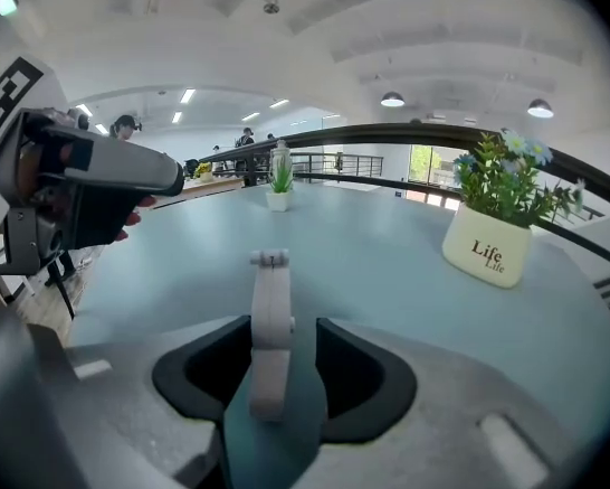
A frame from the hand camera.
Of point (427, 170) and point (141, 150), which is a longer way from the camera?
point (427, 170)
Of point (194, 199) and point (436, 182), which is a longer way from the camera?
point (436, 182)
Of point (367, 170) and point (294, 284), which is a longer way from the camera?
point (367, 170)
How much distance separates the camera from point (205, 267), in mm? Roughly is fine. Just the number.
195
